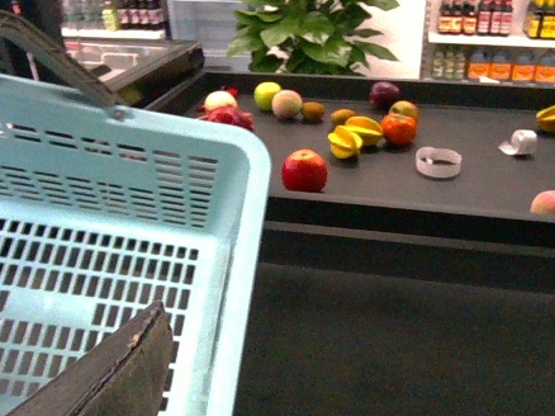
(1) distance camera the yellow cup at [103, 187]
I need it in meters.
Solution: I can't spot any yellow cup.
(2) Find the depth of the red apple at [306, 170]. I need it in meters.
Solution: ~0.989m
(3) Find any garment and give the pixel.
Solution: I'd need a view that shows the garment, and this one doesn't.
